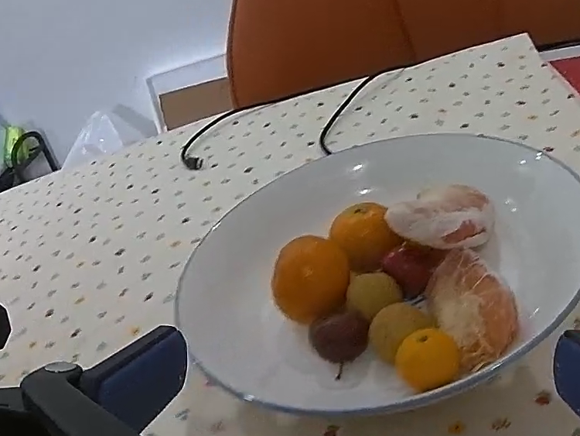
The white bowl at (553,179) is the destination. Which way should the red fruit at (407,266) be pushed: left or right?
Right

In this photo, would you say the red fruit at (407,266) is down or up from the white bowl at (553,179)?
Down

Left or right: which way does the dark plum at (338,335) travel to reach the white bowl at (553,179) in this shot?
Right

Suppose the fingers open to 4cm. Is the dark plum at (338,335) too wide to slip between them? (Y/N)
N

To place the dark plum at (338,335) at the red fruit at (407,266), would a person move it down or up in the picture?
Up

